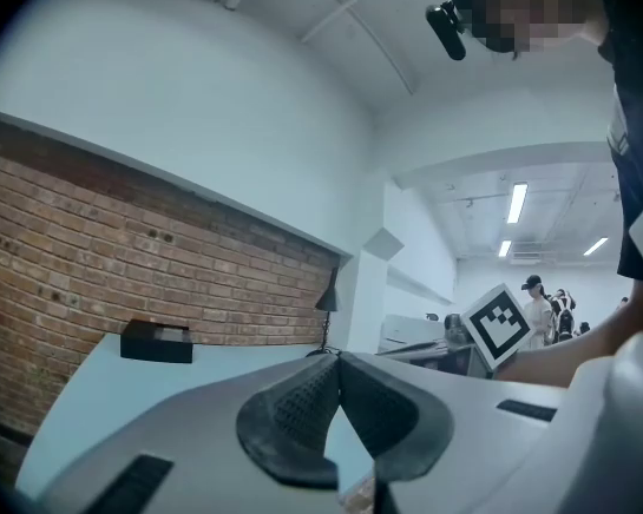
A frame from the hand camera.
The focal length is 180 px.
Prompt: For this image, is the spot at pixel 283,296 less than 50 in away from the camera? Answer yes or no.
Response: Yes

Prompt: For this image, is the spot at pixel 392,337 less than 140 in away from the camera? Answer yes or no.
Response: Yes

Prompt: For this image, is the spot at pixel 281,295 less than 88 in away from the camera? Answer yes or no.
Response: Yes

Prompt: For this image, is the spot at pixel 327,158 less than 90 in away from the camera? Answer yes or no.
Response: Yes

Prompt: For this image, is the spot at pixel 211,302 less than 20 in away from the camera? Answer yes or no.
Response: No

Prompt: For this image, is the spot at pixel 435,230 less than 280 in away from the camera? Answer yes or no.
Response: Yes

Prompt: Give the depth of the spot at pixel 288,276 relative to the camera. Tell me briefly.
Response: The depth of the spot at pixel 288,276 is 41.7 in.

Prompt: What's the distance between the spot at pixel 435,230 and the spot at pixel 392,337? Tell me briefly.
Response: Between the spot at pixel 435,230 and the spot at pixel 392,337, the distance is 98.0 in.

